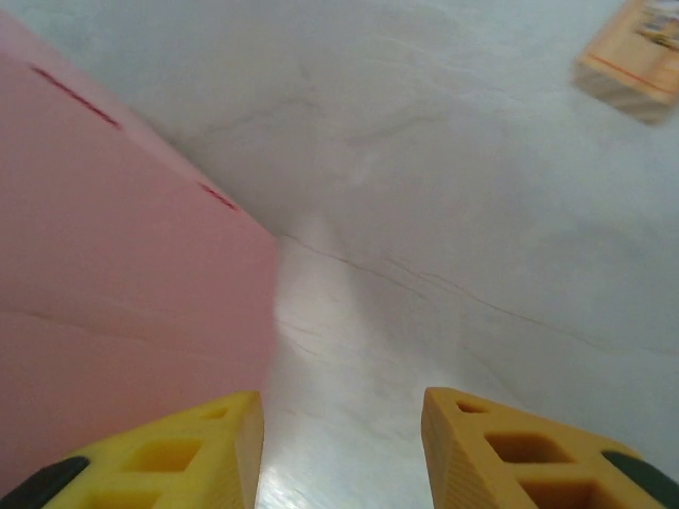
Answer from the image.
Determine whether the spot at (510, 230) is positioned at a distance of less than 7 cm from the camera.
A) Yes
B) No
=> B
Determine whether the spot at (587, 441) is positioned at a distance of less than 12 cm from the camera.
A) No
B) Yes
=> B
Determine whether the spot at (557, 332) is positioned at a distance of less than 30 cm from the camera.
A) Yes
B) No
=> A
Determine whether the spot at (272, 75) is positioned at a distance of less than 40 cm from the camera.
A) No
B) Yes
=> B
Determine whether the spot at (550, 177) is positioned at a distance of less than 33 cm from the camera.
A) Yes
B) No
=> A
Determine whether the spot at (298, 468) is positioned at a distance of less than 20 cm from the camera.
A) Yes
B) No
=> A
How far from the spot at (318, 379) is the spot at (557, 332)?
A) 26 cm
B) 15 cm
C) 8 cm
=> C
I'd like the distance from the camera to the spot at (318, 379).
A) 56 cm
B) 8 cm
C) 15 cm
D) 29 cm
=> C
